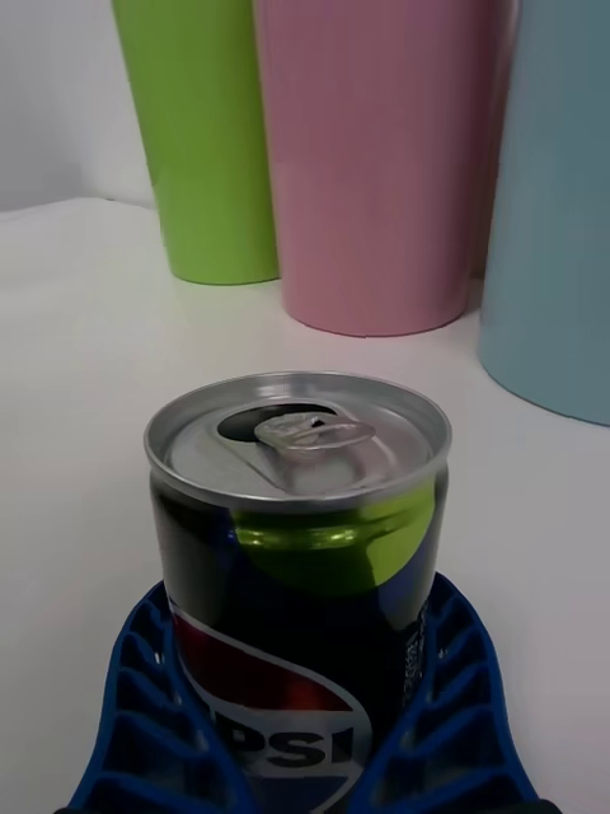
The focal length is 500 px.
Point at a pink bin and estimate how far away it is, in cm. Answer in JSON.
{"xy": [380, 145], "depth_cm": 28.3}
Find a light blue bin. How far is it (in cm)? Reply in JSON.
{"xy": [545, 321], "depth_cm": 24.9}
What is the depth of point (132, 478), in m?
0.241
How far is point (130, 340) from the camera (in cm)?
37.1
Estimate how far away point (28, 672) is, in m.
0.163
